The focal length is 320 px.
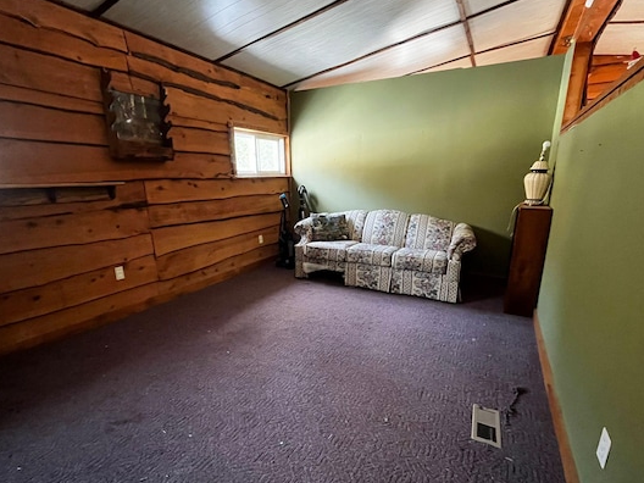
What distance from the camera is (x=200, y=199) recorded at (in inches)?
135

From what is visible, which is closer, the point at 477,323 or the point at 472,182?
the point at 477,323

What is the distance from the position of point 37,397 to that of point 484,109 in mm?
4547

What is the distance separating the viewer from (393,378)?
1.90 meters

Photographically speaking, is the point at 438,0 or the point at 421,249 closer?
the point at 438,0

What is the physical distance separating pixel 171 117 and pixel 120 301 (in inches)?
68.5

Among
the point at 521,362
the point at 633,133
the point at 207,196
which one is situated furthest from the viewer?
the point at 207,196

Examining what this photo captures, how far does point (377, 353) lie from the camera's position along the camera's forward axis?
86.3 inches

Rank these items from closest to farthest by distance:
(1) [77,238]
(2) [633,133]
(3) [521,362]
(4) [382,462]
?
(2) [633,133] → (4) [382,462] → (3) [521,362] → (1) [77,238]

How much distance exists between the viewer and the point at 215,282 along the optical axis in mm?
3700

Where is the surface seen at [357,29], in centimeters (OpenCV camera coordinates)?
(32, -188, 293)

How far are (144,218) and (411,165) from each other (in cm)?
304

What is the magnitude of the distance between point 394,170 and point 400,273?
1518 millimetres

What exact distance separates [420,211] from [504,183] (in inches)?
38.0

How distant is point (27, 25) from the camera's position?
2.13m

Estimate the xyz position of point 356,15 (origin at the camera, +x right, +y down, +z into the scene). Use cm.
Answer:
(29, -184, 269)

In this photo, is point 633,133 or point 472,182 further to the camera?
point 472,182

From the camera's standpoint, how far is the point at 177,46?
3.05m

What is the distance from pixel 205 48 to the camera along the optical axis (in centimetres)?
312

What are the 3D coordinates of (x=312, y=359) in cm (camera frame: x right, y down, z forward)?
(-6, 80, 212)

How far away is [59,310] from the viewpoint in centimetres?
238

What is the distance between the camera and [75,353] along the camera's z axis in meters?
2.23

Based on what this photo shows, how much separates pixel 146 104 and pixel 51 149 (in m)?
0.86
